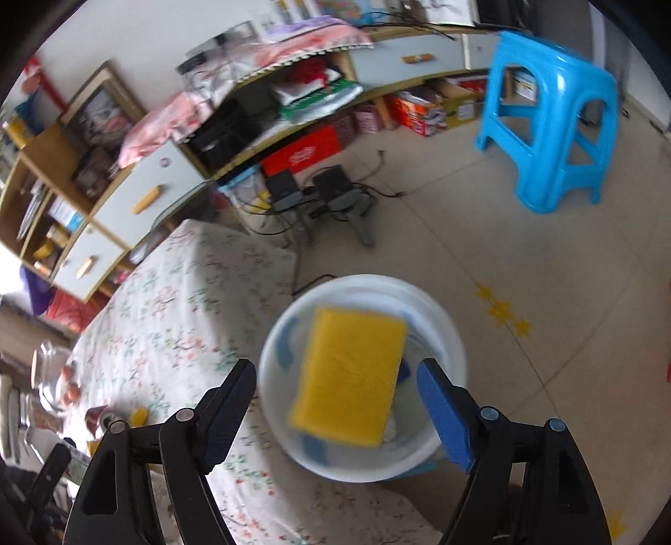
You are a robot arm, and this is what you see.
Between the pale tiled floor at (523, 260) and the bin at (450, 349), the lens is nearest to the bin.
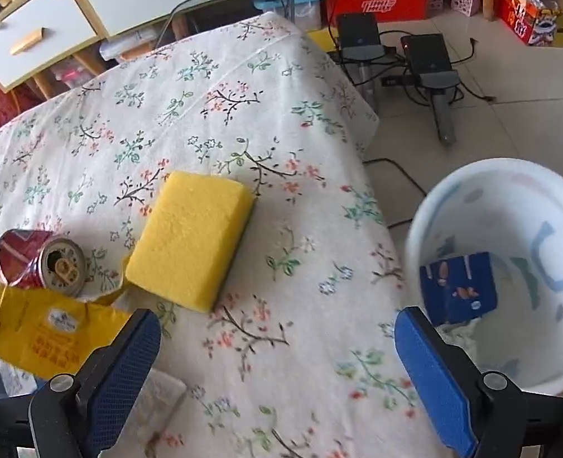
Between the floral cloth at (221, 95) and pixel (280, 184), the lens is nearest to pixel (280, 184).
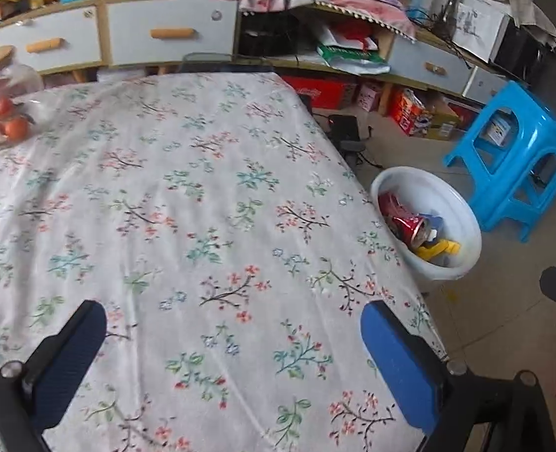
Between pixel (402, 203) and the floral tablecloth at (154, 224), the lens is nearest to the floral tablecloth at (154, 224).
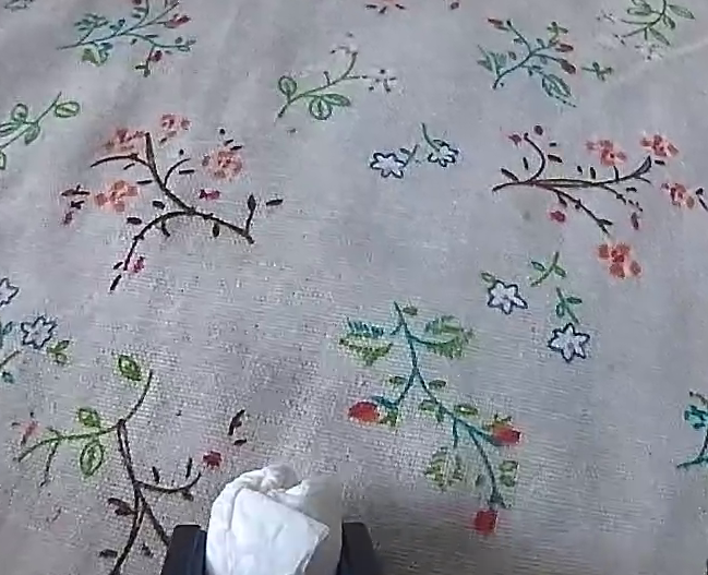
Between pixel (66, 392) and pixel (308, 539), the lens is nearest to pixel (308, 539).
